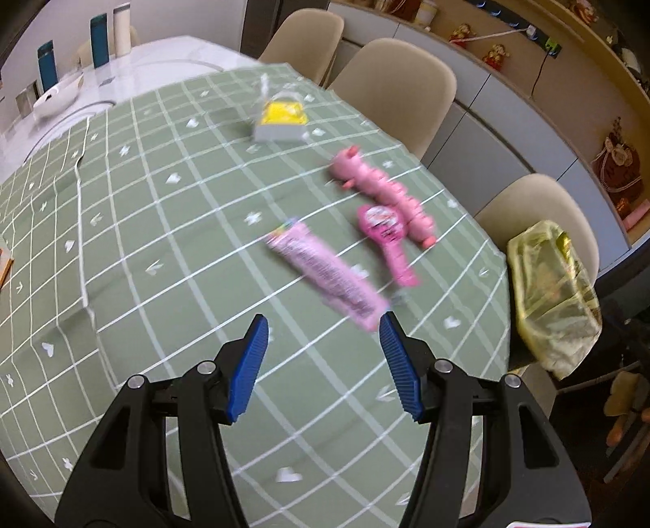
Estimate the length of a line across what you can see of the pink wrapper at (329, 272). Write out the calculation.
Physical size ≈ 3.1 cm
Edge pixels: (316, 287), (341, 260)
Apparent size = √((341 − 316)² + (287 − 260)²) = 37 px
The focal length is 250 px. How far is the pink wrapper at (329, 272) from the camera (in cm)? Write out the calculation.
Depth = focal length × physical size / apparent size = 250 × 3.1 / 37 = 20.9 cm
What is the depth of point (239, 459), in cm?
12.5
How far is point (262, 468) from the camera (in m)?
0.126
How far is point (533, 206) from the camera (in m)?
0.309
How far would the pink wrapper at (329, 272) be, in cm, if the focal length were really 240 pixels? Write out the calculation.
Depth = focal length × physical size / apparent size = 240 × 3.1 / 37 = 20.1 cm
